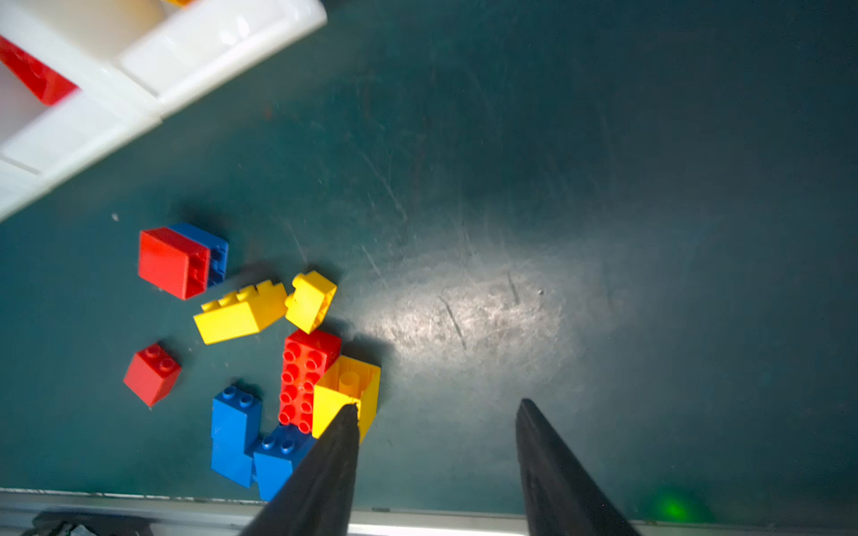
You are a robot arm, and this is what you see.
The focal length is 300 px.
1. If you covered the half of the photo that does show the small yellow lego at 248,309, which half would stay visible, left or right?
Right.
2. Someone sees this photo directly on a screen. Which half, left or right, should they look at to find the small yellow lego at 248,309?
Left.
